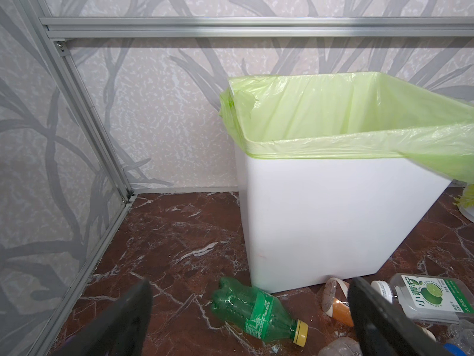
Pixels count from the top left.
Q1. how long is the thing, the green bottle
No need to be exact.
A1. About 6 inches.

